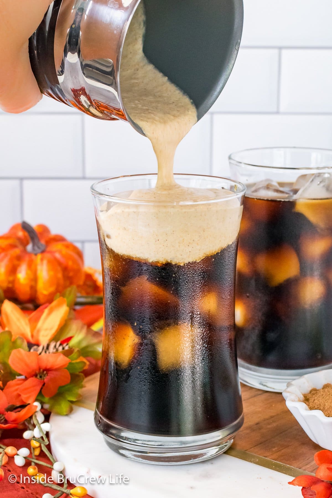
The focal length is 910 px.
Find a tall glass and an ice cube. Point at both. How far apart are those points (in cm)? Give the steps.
Tall glass: pixel (169, 322), depth ≈ 44.2 cm
Ice cube: pixel (146, 303), depth ≈ 44.3 cm
Offset across the image ≈ 1.4 cm
Depth offset = 44.3 − 44.2 = 0.1 cm
Total distance = √(offset across the image² + depth offset²) = √(1.4² + 0.1²) = 1.4 cm
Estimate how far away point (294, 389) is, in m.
0.488
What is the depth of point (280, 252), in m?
0.518
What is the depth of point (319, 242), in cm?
51.8
